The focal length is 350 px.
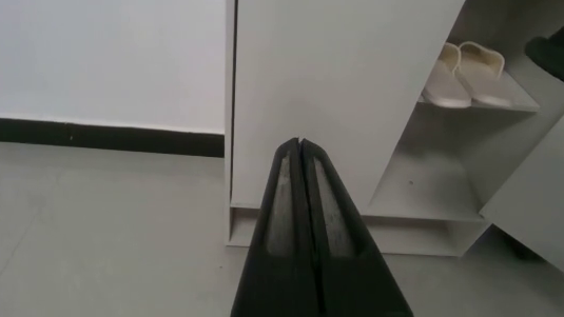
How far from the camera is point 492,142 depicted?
2.054 ft

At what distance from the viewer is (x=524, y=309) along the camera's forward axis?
651 millimetres

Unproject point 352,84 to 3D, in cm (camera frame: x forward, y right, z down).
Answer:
(40.8, 8.2, -8.6)

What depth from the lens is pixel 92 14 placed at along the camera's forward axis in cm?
60.1

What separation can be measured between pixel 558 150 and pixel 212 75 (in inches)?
22.87

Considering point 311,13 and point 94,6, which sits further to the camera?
point 94,6

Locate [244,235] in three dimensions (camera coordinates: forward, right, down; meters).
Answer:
(0.646, -0.073, 0.145)

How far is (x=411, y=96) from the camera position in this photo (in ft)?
1.396

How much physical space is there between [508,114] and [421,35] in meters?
0.328

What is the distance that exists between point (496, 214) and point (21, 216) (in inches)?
34.40

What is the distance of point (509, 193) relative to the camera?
0.562 m

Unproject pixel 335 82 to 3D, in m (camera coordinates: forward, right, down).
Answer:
(0.404, 0.061, -0.088)

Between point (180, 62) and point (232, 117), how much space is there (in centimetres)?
30.8

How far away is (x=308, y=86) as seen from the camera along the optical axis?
0.405 m

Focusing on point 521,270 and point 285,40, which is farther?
point 521,270

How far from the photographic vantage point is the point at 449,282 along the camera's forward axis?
0.669 metres

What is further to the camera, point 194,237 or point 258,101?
point 194,237

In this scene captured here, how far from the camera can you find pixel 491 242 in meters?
0.752

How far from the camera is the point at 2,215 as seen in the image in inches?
25.39

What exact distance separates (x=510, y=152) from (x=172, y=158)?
0.662 meters

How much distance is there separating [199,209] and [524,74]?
0.625 metres
